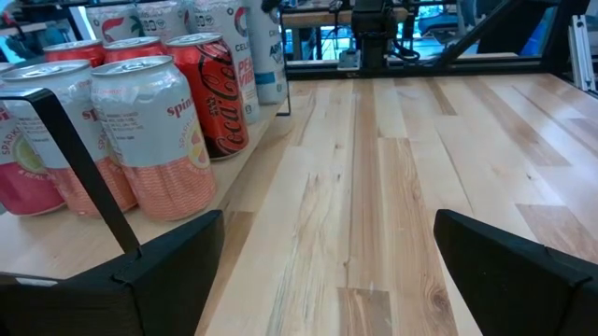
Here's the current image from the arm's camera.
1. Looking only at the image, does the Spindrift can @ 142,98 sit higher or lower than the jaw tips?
In the image, the Spindrift can @ 142,98 appears higher than the jaw tips.
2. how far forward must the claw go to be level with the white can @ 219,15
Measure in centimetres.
29.8 centimetres from the fingertips.
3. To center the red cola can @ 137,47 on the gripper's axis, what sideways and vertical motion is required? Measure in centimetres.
It's 16.4 centimetres to the left and 7.0 centimetres up.
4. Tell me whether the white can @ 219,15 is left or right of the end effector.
Should be left.
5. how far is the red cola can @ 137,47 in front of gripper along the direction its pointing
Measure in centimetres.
20.6 centimetres ahead.
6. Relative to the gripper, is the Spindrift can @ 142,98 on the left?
yes
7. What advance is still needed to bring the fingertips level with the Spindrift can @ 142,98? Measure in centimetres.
11.3 centimetres ahead.
